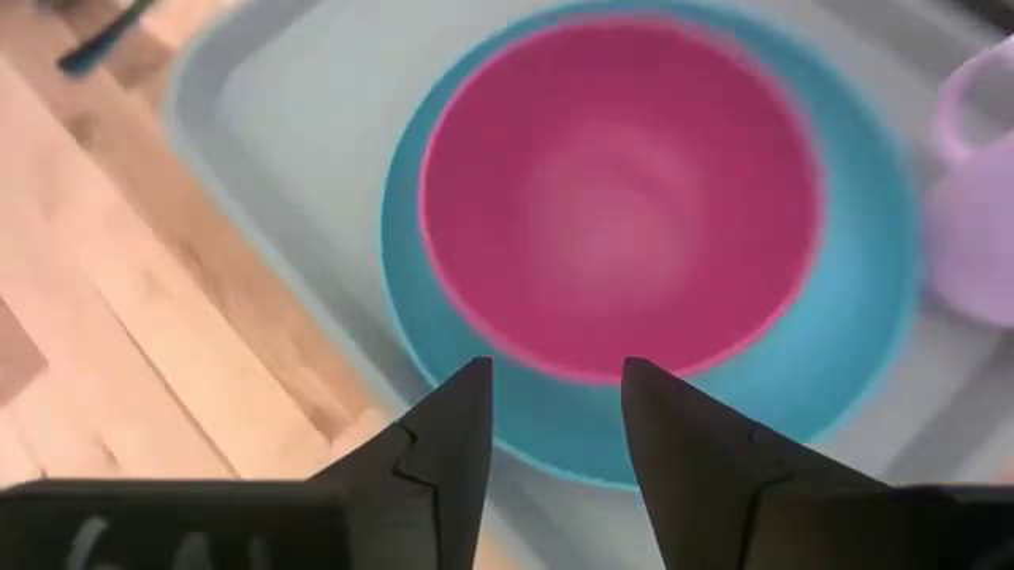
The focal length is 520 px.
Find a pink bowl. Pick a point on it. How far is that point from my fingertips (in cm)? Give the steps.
Where the fingertips would meet: pixel (560, 375), depth ≈ 10.9 cm
Pink bowl: pixel (621, 189), depth ≈ 24.7 cm
Ahead = object depth - fingertip depth = 24.7 - 10.9 = 13.8 cm
Right of the fingertips ≈ 4.3 cm
Down from the fingertips ≈ -6.6 cm
Total distance = √(ahead² + right² + down²) = √(13.8² + 4.3² + (-6.6)²) = 15.9 cm
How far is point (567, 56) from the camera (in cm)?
22.1
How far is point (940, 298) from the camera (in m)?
0.258
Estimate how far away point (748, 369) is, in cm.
25.1
